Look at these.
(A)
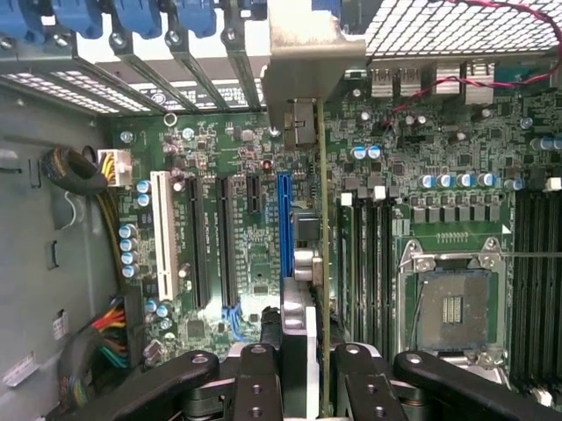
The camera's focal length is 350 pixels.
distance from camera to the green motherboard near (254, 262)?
0.241 meters.
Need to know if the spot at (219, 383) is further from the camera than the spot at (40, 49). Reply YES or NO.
NO.
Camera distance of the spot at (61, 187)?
0.176 meters.
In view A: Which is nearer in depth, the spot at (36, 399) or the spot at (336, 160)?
The spot at (36, 399).
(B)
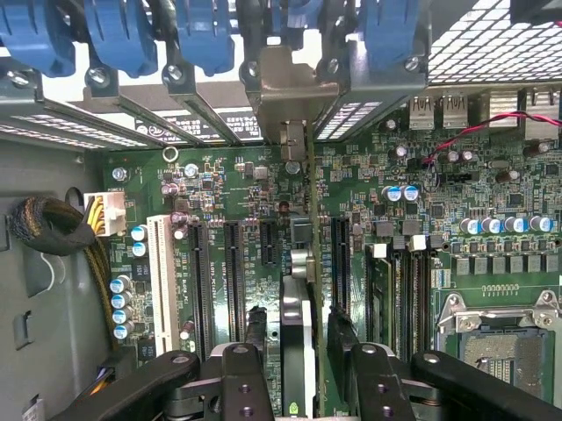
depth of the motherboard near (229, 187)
0.200 meters.
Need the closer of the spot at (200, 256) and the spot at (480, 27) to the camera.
The spot at (480, 27).
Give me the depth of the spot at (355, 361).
0.098 meters.
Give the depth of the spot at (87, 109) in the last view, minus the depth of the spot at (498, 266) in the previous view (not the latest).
-0.132 meters.
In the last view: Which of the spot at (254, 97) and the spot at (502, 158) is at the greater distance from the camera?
The spot at (502, 158).
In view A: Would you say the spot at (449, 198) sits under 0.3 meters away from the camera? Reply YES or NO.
YES.
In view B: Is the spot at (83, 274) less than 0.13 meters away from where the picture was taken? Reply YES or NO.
NO.
